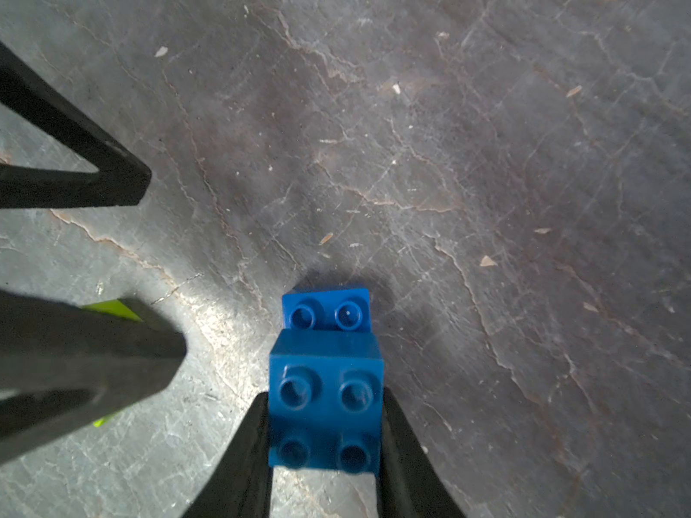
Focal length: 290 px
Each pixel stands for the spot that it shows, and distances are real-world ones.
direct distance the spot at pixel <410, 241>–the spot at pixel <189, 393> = 11.4 cm
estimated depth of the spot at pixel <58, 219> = 12.4 cm
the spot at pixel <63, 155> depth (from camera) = 12.4 cm
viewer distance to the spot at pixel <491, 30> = 12.5 cm
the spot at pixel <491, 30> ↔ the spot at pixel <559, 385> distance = 13.8 cm
